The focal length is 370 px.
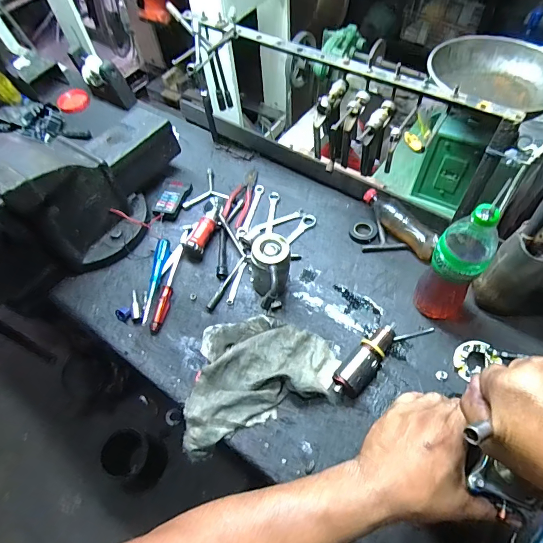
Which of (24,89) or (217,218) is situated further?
(24,89)

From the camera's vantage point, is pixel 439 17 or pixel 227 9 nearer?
pixel 227 9

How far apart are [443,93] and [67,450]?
166.3cm

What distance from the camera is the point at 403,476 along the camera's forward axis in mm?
361

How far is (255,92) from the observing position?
1.373m

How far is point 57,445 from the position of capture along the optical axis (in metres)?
1.442

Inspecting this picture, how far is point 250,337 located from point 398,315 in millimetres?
287

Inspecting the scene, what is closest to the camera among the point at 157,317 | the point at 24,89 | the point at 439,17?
the point at 157,317

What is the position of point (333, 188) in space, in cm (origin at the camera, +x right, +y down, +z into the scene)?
(15.0, -20.1, 89.8)

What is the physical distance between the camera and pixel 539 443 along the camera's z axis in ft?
0.861

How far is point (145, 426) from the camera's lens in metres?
1.465

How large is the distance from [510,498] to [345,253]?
20.60 inches

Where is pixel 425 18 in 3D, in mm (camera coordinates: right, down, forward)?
(964, -1579, 2321)

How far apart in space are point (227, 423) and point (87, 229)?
0.479 metres

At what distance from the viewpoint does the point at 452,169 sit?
2.643 ft

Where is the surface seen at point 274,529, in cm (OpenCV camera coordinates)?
(0.3, 23.8, 34.2)

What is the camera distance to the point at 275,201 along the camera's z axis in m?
0.895

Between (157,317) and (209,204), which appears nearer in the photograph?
(157,317)

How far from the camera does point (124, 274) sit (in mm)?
809

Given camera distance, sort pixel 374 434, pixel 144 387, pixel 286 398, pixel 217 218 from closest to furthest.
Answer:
pixel 374 434, pixel 286 398, pixel 217 218, pixel 144 387

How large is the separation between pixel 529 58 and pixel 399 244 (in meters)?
0.436

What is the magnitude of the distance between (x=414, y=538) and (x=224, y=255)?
589 mm

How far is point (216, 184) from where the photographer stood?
0.942 m
